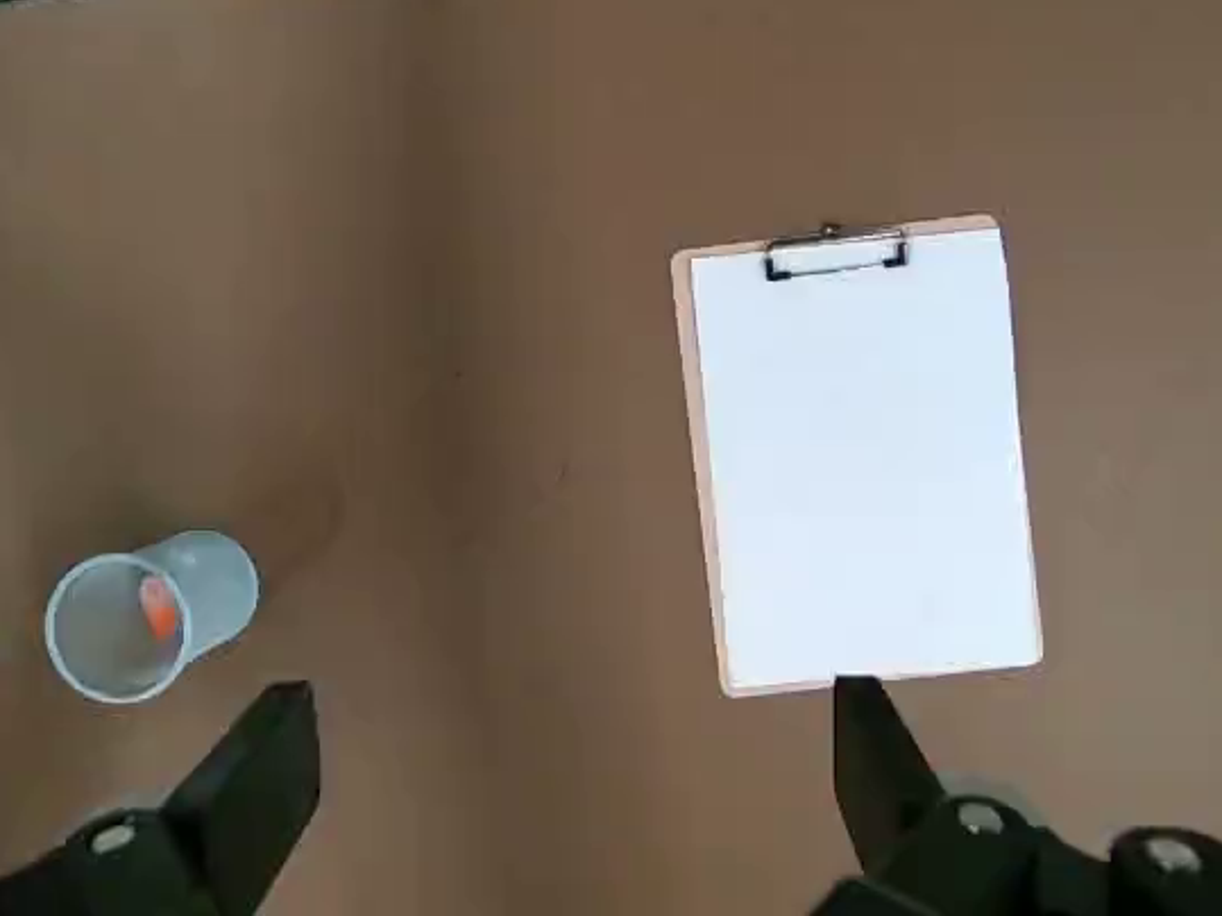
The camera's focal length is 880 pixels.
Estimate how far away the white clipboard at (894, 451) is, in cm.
59.9
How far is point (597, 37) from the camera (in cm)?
60.4
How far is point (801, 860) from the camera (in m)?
0.606
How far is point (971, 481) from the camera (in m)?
0.598
